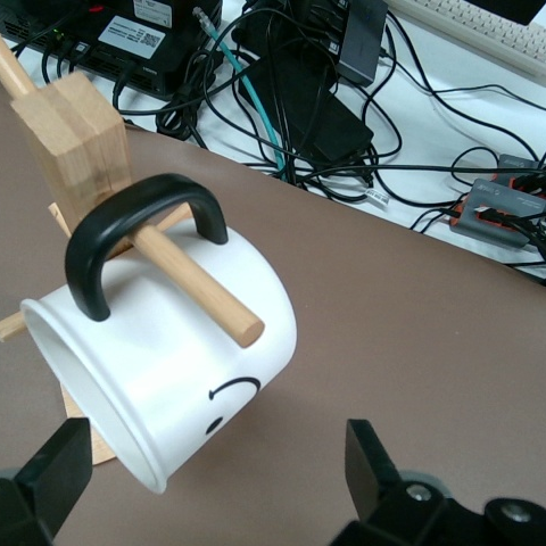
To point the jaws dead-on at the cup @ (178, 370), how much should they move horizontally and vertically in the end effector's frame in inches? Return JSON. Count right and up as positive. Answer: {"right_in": -0.5, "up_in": 1.2}
